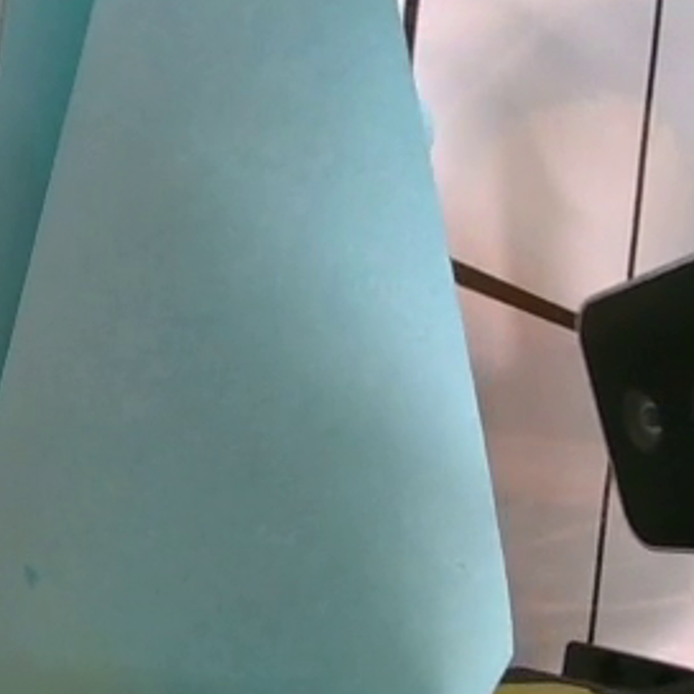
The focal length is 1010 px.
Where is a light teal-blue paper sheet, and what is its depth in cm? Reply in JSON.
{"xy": [233, 554], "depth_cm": 10.0}
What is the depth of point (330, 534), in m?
0.100
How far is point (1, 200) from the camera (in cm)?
10.3
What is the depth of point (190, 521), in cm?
10.0
